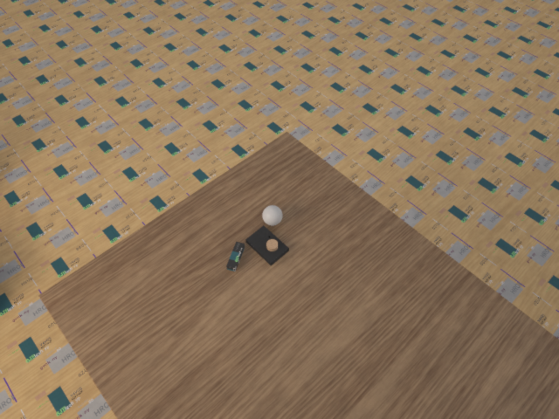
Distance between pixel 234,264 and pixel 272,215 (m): 0.170m
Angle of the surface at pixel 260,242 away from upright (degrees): 90°
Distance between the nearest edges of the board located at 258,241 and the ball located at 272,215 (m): 0.009m
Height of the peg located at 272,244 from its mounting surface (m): 0.013m
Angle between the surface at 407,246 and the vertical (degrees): 90°
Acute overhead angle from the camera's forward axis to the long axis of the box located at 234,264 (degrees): 16°
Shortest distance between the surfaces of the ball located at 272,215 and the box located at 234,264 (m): 0.086m
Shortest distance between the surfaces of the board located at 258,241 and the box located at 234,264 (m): 0.012m
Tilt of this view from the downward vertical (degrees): 35°
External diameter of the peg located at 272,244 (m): 0.031m
